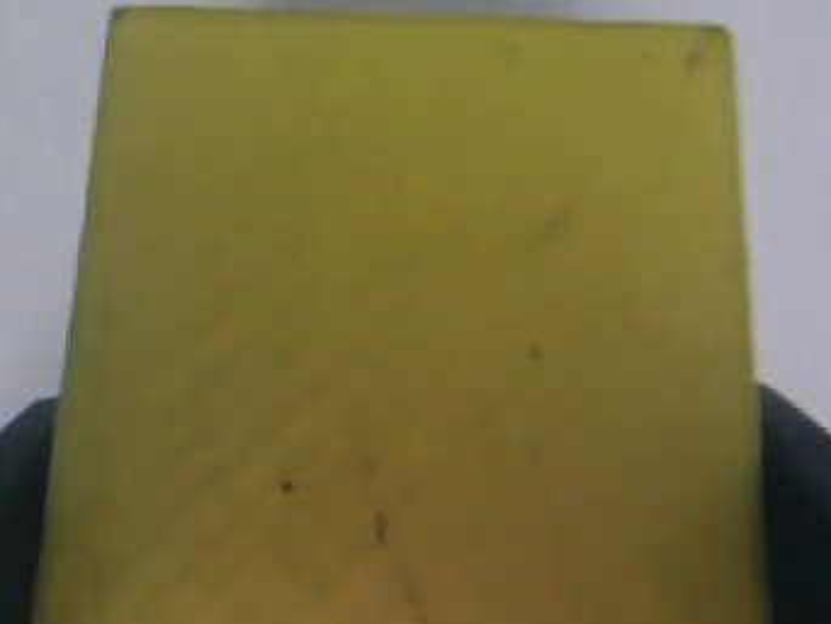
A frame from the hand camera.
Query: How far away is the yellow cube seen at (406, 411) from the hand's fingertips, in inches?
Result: 0.9 inches
